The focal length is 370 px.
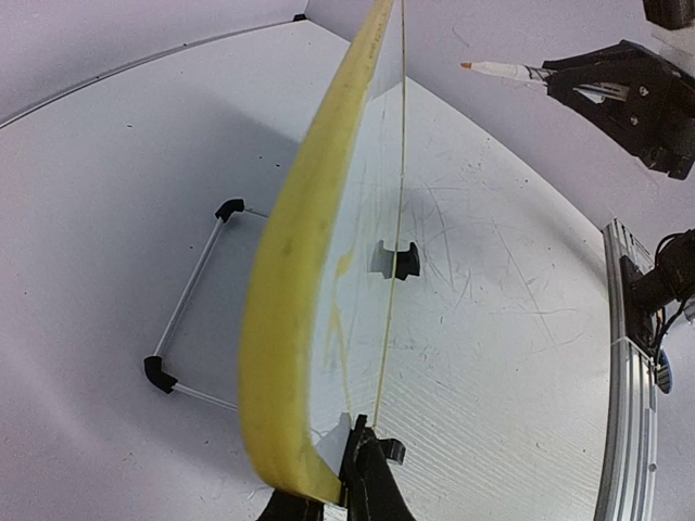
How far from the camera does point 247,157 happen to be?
34.1 centimetres

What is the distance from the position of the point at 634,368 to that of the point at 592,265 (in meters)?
0.181

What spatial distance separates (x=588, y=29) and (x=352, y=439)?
66.9cm

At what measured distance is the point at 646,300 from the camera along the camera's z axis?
1.434 ft

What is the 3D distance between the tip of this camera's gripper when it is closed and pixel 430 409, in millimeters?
191

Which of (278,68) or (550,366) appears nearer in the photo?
(550,366)

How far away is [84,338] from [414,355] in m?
0.242

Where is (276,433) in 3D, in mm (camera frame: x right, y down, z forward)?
(-10, 28, 53)

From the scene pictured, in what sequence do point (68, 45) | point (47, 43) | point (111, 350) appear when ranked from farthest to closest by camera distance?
point (68, 45) → point (47, 43) → point (111, 350)

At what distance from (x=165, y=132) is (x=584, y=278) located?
0.567 meters

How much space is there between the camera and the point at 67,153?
0.266 meters

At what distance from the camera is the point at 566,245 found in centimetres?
48.4

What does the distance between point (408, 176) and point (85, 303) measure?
0.352 metres

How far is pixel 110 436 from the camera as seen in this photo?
17.1 centimetres

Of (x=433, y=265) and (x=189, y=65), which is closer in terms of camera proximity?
(x=433, y=265)

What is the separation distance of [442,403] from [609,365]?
291 millimetres

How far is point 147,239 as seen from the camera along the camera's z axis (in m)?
0.254

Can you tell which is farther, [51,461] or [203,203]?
[203,203]

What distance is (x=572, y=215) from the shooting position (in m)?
0.559

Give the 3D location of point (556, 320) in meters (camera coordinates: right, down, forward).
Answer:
(0.255, 0.078, 0.377)

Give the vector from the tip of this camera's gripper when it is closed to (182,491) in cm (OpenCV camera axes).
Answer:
(-9.0, 8.5, 7.7)

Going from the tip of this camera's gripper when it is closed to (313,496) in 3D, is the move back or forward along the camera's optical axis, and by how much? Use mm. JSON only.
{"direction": "back", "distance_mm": 33}

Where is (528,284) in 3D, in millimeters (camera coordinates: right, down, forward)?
(221, 36, 391)

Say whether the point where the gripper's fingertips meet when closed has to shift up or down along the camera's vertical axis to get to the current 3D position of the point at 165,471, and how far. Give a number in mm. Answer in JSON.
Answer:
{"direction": "down", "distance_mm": 74}

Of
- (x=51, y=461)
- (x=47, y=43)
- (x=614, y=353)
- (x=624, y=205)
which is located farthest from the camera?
(x=624, y=205)

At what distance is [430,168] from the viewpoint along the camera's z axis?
448 millimetres

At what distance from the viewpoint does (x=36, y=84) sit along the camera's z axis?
0.938 ft
